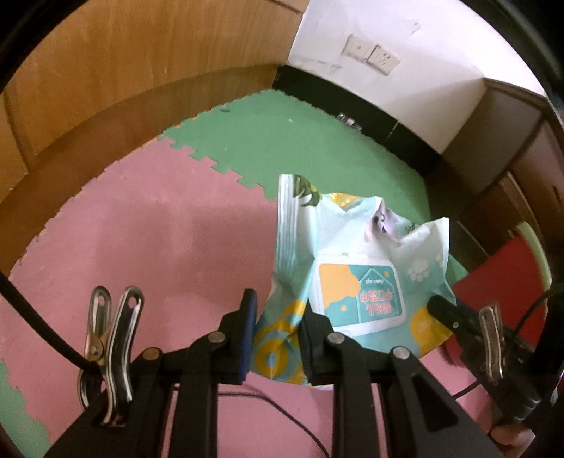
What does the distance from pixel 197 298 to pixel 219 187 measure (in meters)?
0.192

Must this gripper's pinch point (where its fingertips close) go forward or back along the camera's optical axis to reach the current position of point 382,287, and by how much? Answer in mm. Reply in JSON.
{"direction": "forward", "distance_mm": 27}

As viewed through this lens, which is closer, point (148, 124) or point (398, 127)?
point (148, 124)

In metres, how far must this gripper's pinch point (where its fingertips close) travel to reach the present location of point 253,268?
0.165

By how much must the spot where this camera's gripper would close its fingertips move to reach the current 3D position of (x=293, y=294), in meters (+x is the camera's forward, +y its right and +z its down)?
(-0.031, 0.010, -0.010)

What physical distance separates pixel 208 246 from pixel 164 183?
0.492 feet

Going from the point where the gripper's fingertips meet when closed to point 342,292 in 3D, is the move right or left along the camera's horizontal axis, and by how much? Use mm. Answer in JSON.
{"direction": "right", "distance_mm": 49}

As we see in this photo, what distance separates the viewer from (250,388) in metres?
0.209

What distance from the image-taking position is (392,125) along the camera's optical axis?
609mm

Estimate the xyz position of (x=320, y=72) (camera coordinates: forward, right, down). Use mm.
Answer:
(592, 174, -610)

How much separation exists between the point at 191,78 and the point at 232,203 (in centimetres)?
32.2

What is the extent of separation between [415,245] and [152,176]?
0.399m

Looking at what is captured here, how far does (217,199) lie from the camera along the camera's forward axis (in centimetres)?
33.9

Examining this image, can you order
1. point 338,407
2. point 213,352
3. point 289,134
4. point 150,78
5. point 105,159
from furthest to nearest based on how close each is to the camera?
point 289,134, point 105,159, point 150,78, point 213,352, point 338,407

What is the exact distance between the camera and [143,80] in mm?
236

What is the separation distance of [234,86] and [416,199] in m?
0.639

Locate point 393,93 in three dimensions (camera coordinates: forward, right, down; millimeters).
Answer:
(524, 414, -505)

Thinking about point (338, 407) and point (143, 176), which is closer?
point (338, 407)

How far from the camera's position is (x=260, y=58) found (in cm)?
46.1

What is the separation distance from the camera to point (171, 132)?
407 millimetres

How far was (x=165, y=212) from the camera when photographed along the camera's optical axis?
0.987 feet

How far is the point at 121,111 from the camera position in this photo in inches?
10.37

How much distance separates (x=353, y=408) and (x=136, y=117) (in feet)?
1.584

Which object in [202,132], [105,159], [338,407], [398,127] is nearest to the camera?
[338,407]

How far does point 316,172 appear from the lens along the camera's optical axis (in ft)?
1.474

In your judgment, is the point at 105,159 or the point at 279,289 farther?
the point at 105,159

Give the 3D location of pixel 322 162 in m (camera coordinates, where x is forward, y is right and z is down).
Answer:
(0.478, 0.116, -0.184)
